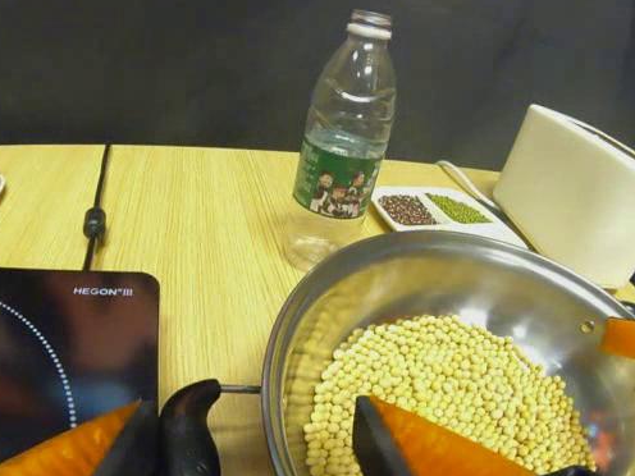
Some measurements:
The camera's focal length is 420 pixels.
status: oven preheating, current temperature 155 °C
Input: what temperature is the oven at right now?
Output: the oven is at 155 °c.
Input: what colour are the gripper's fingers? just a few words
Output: orange and black
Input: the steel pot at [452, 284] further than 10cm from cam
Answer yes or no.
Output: Yes.
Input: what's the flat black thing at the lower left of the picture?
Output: it's an electric cooktop with hegon written on it.
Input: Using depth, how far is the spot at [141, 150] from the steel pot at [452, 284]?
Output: Approximately 43.6cm.
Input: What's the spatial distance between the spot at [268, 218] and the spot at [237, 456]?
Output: Looks like 26.9cm.
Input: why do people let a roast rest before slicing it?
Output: resting helps the meat hold on to its juices when you cut it.
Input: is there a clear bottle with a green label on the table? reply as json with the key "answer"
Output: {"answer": "yes"}
